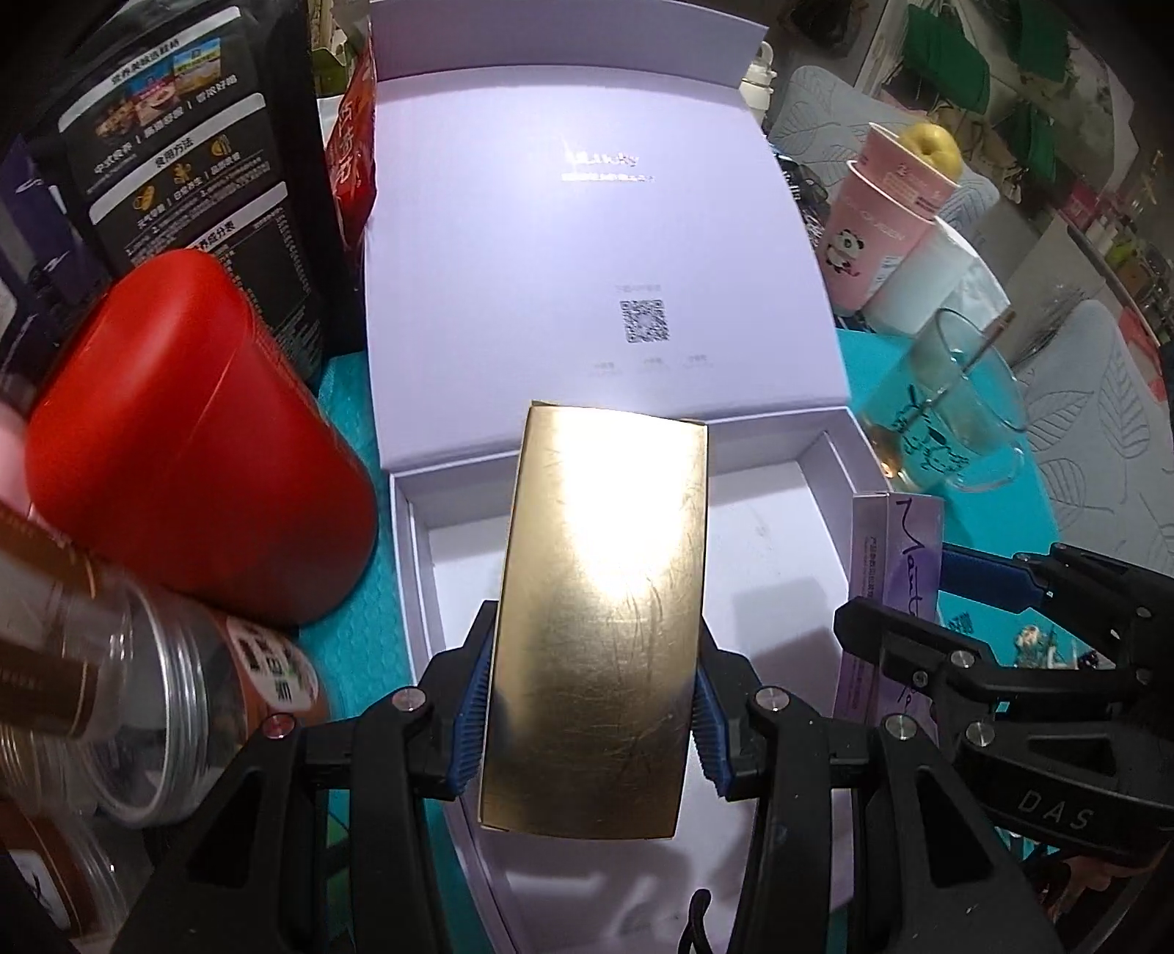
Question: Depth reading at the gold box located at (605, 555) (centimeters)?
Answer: Approximately 9.6 centimetres.

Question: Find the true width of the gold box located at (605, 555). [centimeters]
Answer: Approximately 4.3 centimetres.

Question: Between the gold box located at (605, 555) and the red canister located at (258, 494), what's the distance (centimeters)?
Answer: Approximately 11.0 centimetres.

